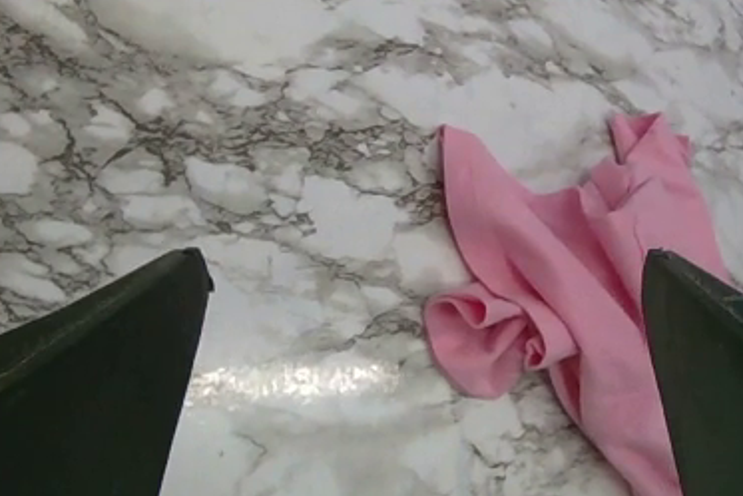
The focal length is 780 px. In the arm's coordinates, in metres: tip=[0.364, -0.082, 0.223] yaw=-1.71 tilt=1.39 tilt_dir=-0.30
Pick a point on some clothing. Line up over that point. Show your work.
Clothing: at (552, 259)
Spot straight below the gripper: (83, 405)
Gap right in the picture ≈ 0.210 m
Gap up in the picture ≈ 0.092 m
Picture right, in the arm's axes = (cos(yaw), sin(yaw)) = (cos(-1.71), sin(-1.71)) = (-0.139, -0.990)
Picture up, in the arm's axes = (-sin(yaw), cos(yaw)) = (0.990, -0.139)
Move = gap right × picture right + gap up × picture up = 0.210 × (-0.139, -0.990) + 0.092 × (0.990, -0.139) = (0.062, -0.221) m
Target = tip + move = (0.364, -0.082) + (0.062, -0.221) = (0.426, -0.303) m
Distance to move = √(0.062² + (-0.221)²) = 0.230 m
Already lined up (within 0.02 m)? 0.230 ≥ 0.02, so no
